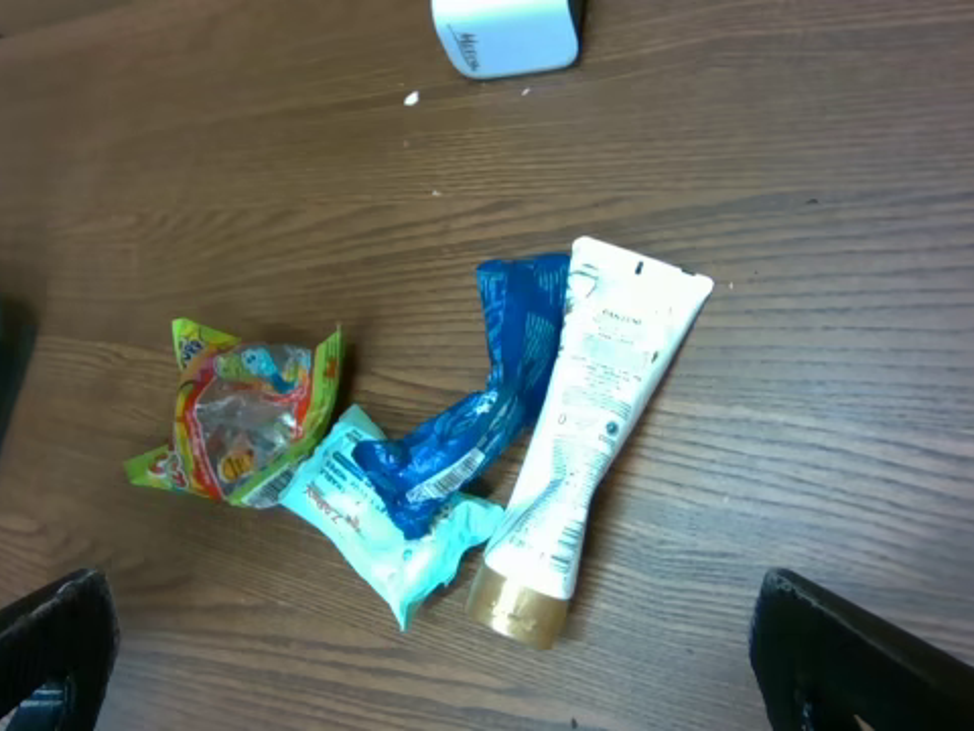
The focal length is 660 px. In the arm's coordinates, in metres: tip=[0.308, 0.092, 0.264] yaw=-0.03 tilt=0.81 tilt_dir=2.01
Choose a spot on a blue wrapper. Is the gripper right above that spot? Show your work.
Blue wrapper: pixel (421, 468)
Spot straight below the gripper: (663, 564)
Offset right in the picture ≈ -0.115 m
Offset up in the picture ≈ 0.050 m
Picture right, in the arm's axes = (cos(yaw), sin(yaw)) = (cos(-0.03), sin(-0.03)) = (1.000, -0.030)
Picture up, in the arm's axes = (-sin(yaw), cos(yaw)) = (0.030, 1.000)
Move = offset right · picture right + offset up · picture up = -0.115 · (1.000, -0.030) + 0.050 · (0.030, 1.000) = (-0.114, 0.053) m
Target = tip + move = (0.308, 0.092) + (-0.114, 0.053) = (0.194, 0.145) m
Distance to move = √((-0.114)² + 0.053²) = 0.126 m
Lined up (within 0.02 m)? 0.126 ≥ 0.02, so no
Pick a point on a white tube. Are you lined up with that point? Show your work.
White tube: pixel (636, 297)
Spot straight below the gripper: (663, 564)
Offset right in the picture ≈ 0.000 m
Offset up in the picture ≈ 0.138 m
Picture right, in the arm's axes = (cos(yaw), sin(yaw)) = (cos(-0.03), sin(-0.03)) = (1.000, -0.030)
Picture up, in the arm's axes = (-sin(yaw), cos(yaw)) = (0.030, 1.000)
Move = offset right · picture right + offset up · picture up = 0.000 · (1.000, -0.030) + 0.138 · (0.030, 1.000) = (0.004, 0.138) m
Target = tip + move = (0.308, 0.092) + (0.004, 0.138) = (0.312, 0.230) m
Distance to move = √(0.004² + 0.138²) = 0.138 m
Lined up (within 0.02 m)? 0.138 ≥ 0.02, so no
